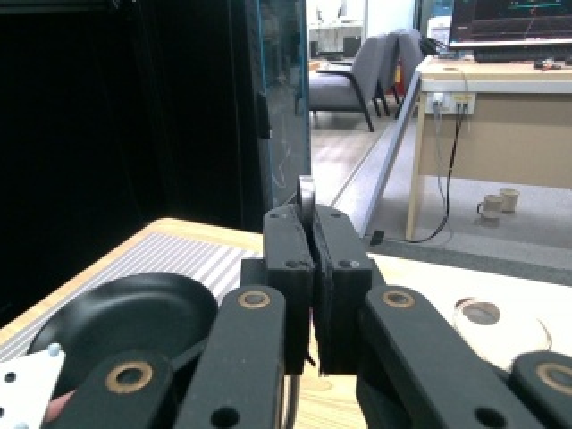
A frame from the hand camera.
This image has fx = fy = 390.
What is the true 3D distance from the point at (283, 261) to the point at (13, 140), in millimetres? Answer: About 1304 millimetres, straight-line.
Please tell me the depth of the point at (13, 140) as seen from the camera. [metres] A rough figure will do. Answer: The camera is 1.09 metres from the point at (13, 140).
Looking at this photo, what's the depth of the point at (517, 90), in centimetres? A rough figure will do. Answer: That's 138 centimetres.
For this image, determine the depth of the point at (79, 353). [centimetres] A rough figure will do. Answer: Around 43 centimetres.
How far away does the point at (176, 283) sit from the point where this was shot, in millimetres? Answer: Its depth is about 512 millimetres.
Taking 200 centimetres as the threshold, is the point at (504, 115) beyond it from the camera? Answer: No.
